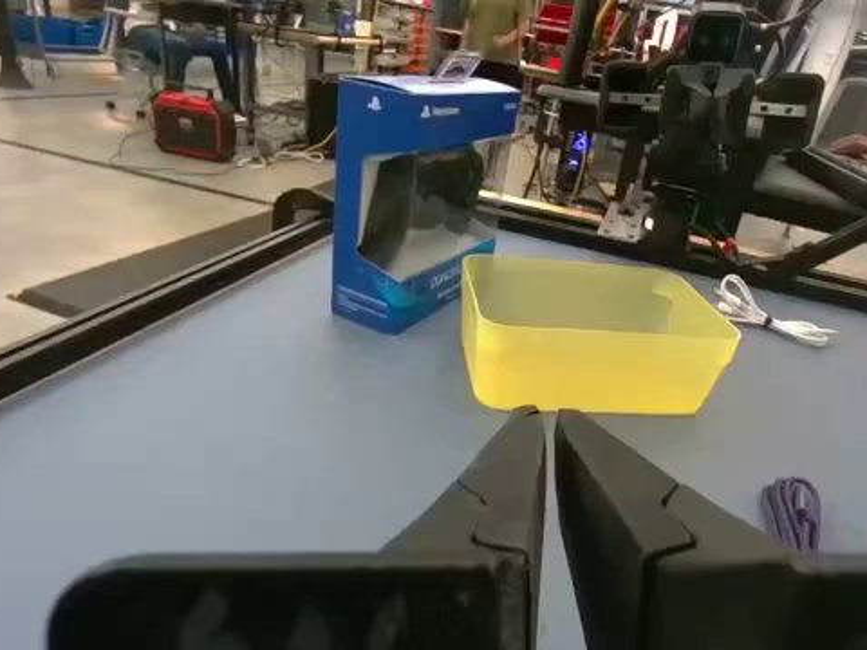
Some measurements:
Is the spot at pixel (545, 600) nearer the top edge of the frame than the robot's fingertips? No.
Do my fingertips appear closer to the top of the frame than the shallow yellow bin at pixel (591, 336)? No.
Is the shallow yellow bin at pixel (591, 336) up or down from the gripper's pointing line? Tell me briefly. The gripper should go down.
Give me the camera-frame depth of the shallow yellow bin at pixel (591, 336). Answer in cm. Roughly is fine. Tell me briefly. It's roughly 41 centimetres from the lens.
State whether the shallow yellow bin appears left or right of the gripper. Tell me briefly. For the shallow yellow bin, it's right.
